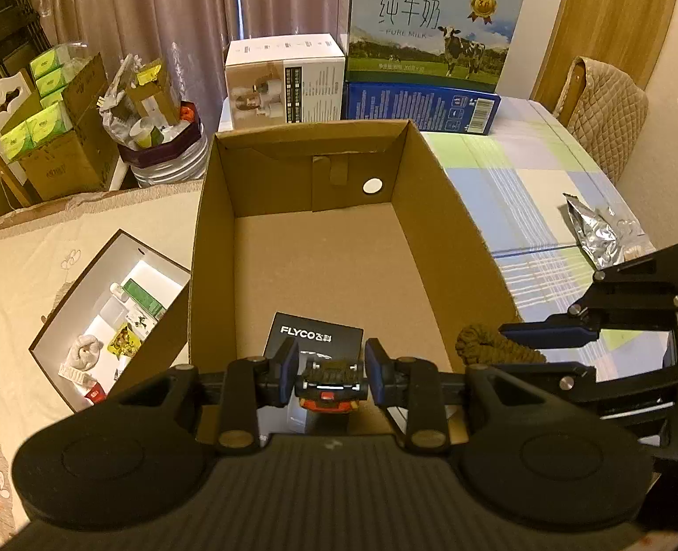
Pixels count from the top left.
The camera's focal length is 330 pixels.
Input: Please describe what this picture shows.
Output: A black gripper holds a small object above a large open cardboard box containing a black FLYCO box, with a checked tablecloth, a smaller box of assorted items and other packages around it.
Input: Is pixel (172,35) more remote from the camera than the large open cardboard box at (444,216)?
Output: yep
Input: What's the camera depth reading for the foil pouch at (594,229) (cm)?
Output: 39.3cm
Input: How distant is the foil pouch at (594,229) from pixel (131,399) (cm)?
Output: 56.3cm
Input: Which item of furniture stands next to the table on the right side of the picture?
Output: A chair with a quilted beige cover.
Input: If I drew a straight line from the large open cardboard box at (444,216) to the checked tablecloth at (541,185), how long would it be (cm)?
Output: 34.1cm
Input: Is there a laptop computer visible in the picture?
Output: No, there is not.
